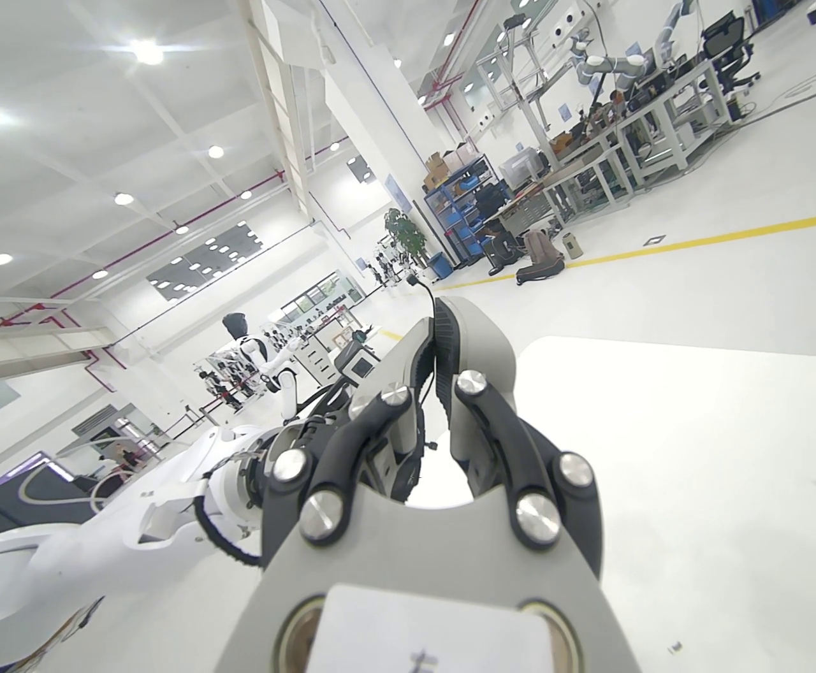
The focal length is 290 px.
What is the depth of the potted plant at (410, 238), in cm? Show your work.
Real size ≈ 129.6 cm
Edge pixels: (387, 211), (428, 258)
Size in pixels = √((428 - 387)² + (258 - 211)²) = 62 px
Distance = focal length · real size / size in pixels = 290 · 129.6 / 62 = 606.2 cm
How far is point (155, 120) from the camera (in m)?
4.601
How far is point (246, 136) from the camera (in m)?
6.049
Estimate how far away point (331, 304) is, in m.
7.128
